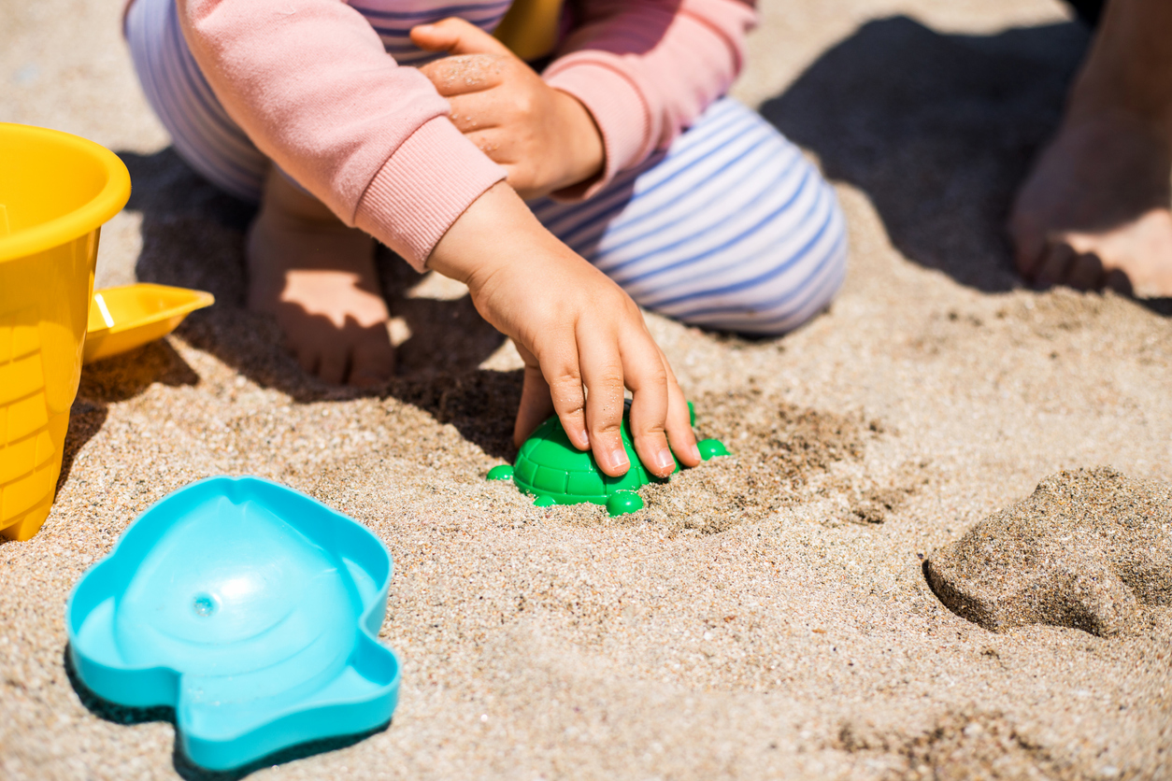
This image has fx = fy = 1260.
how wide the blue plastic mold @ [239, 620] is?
roughly 10.8 cm
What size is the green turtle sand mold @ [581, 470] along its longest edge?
That's around 9.2 cm.
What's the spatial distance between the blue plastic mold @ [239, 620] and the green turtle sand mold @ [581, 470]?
Straight line: 13.7 cm.
